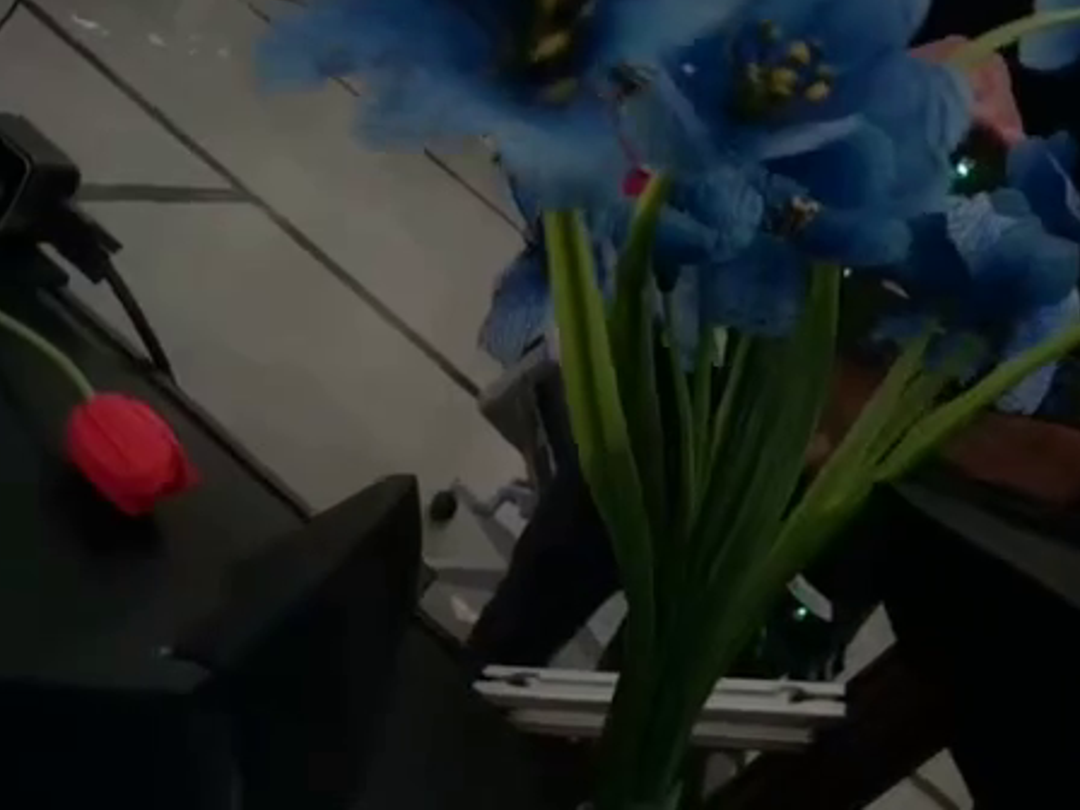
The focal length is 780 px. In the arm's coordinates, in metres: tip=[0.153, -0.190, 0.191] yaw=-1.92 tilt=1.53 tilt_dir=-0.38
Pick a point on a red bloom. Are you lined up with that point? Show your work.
Red bloom: pixel (121, 439)
Where the gripper would land if lowered straight down: (655, 519)
Error right in the picture ≈ -0.114 m
Error up in the picture ≈ 0.160 m
Picture right, in the arm's axes = (cos(yaw), sin(yaw)) = (cos(-1.92), sin(-1.92)) = (-0.342, -0.940)
Picture up, in the arm's axes = (-sin(yaw), cos(yaw)) = (0.940, -0.342)
Move = error right × picture right + error up × picture up = -0.114 × (-0.342, -0.940) + 0.160 × (0.940, -0.342) = (0.189, 0.052) m
Goal = tip + move = (0.153, -0.190) + (0.189, 0.052) = (0.342, -0.138) m
Distance to move = √(0.189² + 0.052²) = 0.196 m
Lined up (within 0.02 m)? 0.196 ≥ 0.02, so no
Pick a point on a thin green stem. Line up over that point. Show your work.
Thin green stem: pixel (1064, 18)
Where the gripper would land if lowered straight down: (655, 519)
Error right in the picture ≈ 0.024 m
Error up in the picture ≈ 0.052 m
Picture right, in the arm's axes = (cos(yaw), sin(yaw)) = (cos(-1.92), sin(-1.92)) = (-0.342, -0.940)
Picture up, in the arm's axes = (-sin(yaw), cos(yaw)) = (0.940, -0.342)
Move = error right × picture right + error up × picture up = 0.024 × (-0.342, -0.940) + 0.052 × (0.940, -0.342) = (0.041, -0.040) m
Goal = tip + move = (0.153, -0.190) + (0.041, -0.040) = (0.194, -0.230) m
Distance to move = √(0.041² + (-0.040)²) = 0.057 m
Lined up already (within 0.02 m)? 0.057 ≥ 0.02, so no
